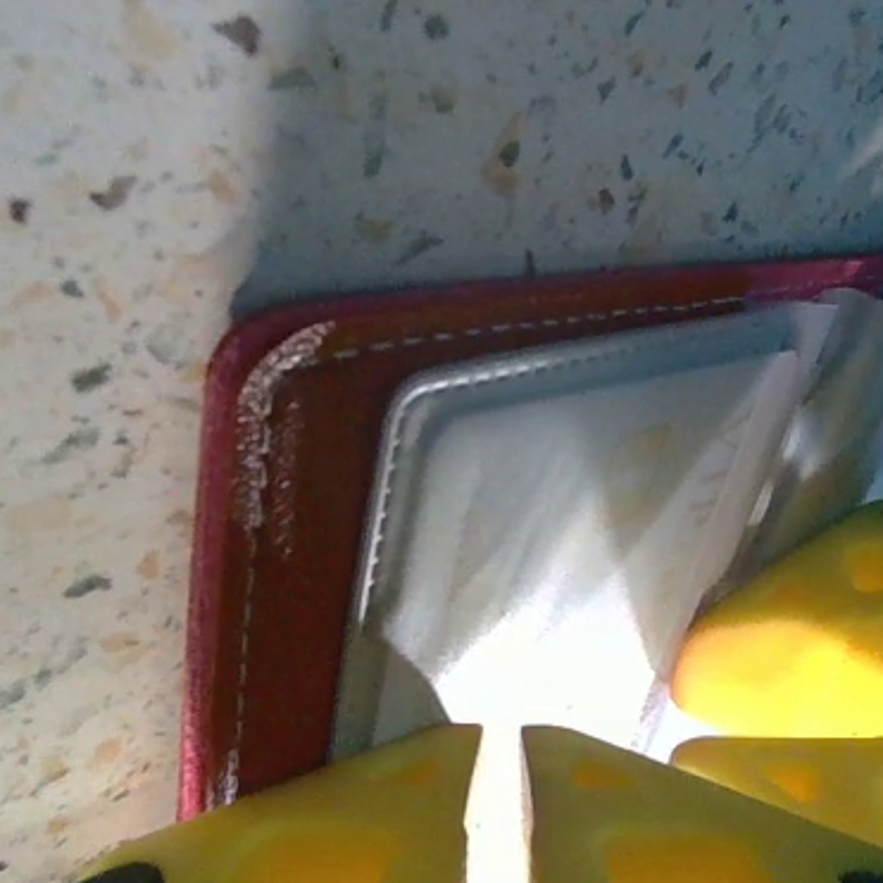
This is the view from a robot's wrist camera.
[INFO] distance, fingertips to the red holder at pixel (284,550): 0.04m
